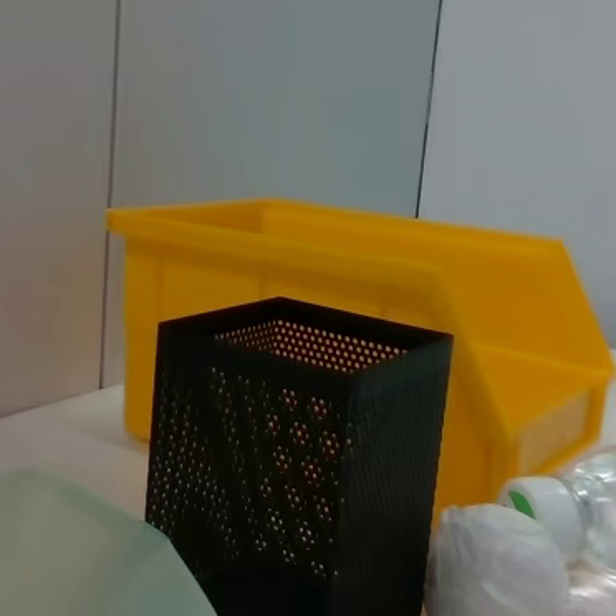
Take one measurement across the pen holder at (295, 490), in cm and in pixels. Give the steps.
Physical span ≈ 9.5 cm
Opposite edges: (147, 472), (432, 502)
Span in the image = sqrt((432 - 147)^2 + (502 - 472)^2) = 287 px
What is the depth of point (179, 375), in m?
0.312
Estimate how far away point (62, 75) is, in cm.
53.7
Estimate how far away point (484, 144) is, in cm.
89.7
